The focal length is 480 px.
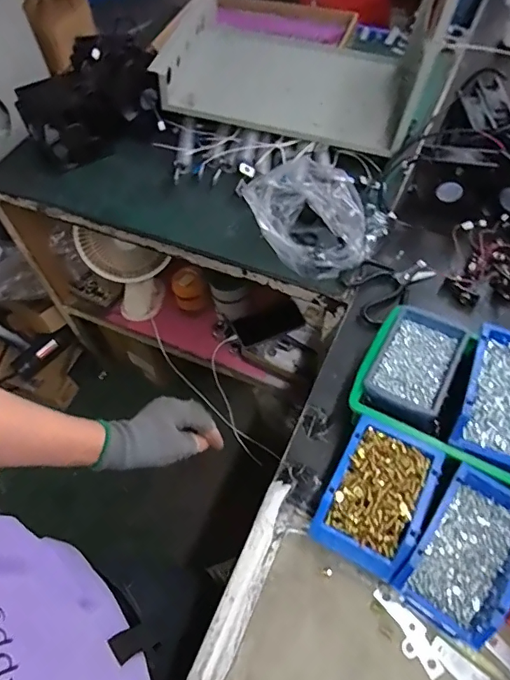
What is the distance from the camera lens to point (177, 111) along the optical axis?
898mm

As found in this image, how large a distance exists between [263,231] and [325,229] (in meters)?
0.12

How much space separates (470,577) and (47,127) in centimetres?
96.8

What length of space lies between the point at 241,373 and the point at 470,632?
0.73 meters

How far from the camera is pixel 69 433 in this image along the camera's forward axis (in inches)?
18.06

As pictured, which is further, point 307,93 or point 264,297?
point 264,297

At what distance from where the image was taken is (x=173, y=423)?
52.9cm

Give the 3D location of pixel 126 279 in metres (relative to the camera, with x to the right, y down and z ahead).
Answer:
(-0.302, -0.141, 1.130)

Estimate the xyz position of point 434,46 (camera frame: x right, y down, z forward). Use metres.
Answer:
(0.265, -0.436, 0.713)

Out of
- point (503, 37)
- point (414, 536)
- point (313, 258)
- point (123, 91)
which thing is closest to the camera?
point (414, 536)

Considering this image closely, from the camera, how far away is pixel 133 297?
48.69 inches

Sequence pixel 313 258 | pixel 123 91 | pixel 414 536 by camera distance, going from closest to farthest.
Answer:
pixel 414 536, pixel 313 258, pixel 123 91

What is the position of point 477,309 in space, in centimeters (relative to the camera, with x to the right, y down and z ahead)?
(34.5, -4.8, 74.4)

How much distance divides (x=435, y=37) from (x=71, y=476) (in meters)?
1.31

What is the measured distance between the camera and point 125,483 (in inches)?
54.11

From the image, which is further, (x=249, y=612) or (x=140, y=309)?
(x=140, y=309)

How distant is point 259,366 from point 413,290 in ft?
1.47

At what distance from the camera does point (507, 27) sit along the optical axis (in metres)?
1.08

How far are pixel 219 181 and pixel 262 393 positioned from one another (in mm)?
647

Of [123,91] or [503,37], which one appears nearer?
[123,91]

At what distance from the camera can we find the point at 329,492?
1.785ft

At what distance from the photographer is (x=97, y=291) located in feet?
4.09

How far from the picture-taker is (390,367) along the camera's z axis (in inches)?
24.72
